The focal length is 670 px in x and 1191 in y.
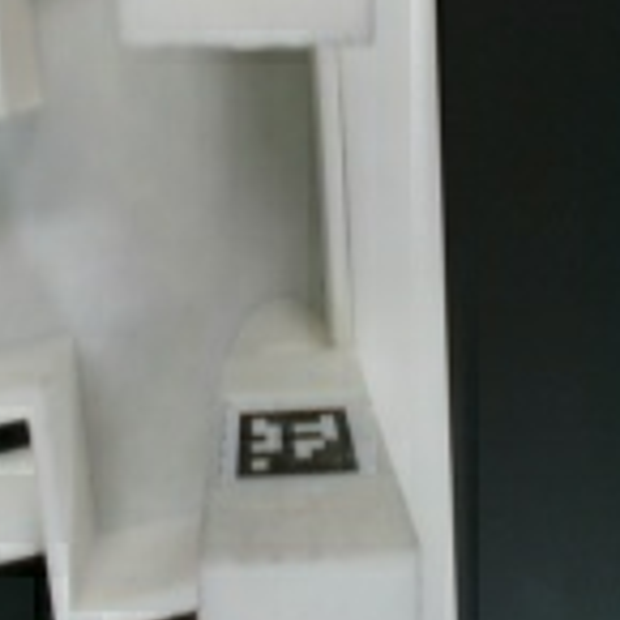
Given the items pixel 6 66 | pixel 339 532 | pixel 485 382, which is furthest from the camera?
pixel 485 382

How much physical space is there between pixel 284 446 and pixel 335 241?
3.8cm

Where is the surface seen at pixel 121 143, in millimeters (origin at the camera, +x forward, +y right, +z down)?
(165, -45, -23)

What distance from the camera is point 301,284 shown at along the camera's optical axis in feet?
0.563

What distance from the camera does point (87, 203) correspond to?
16.6cm

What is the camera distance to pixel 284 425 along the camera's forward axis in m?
0.122

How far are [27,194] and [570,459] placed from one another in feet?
0.483

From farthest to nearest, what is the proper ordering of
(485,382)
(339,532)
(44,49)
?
(485,382), (44,49), (339,532)

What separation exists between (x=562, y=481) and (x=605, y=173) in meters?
0.048

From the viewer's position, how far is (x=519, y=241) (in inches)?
6.99

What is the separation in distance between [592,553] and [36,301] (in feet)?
0.507

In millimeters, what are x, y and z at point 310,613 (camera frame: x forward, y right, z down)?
(89, 0, 23)

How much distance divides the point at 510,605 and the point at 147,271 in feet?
0.371

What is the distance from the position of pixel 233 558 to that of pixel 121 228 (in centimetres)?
9.1

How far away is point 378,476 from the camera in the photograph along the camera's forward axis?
0.107 metres

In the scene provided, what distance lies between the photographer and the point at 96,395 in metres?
0.172

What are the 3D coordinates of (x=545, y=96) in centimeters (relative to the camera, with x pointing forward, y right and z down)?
(17.3, 6.0, -3.0)

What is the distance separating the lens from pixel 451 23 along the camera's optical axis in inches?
6.67

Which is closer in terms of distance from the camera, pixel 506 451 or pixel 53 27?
pixel 53 27

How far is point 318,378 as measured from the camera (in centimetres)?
13.8

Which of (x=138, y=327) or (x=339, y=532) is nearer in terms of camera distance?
(x=339, y=532)

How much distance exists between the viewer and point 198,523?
0.172m

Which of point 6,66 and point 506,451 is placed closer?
point 6,66
